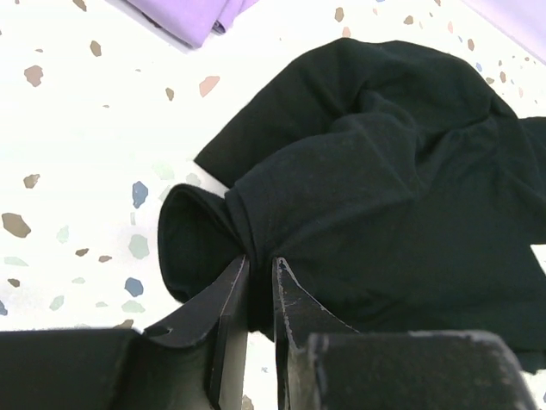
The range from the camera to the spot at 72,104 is 10.3 inches.
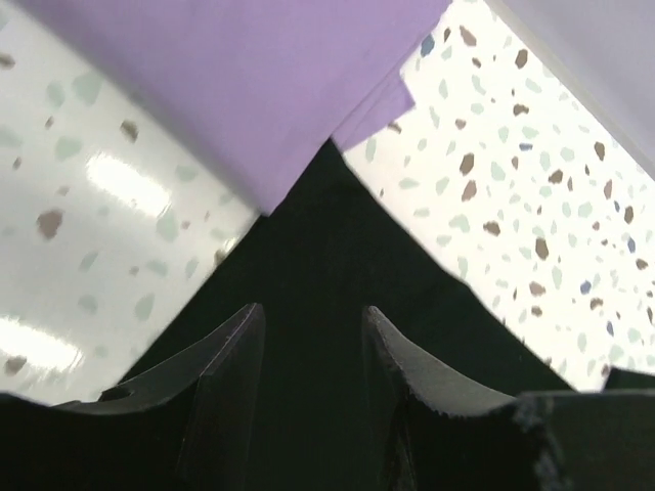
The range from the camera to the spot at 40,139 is 9.0 inches.
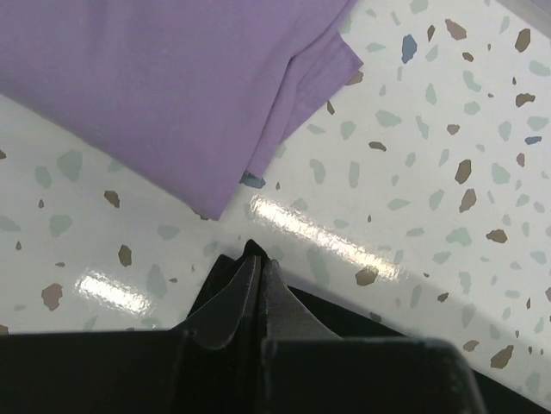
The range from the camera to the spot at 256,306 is 3.6 inches.
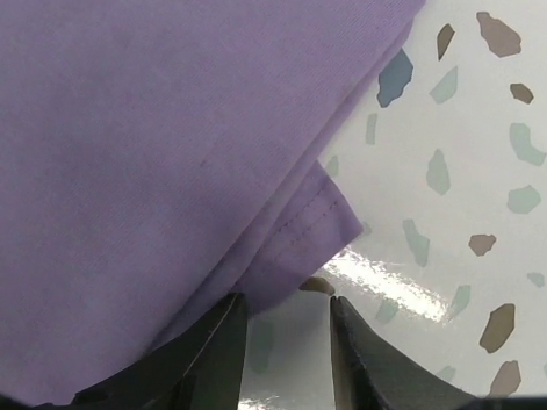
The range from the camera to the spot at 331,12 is 5.8 inches.
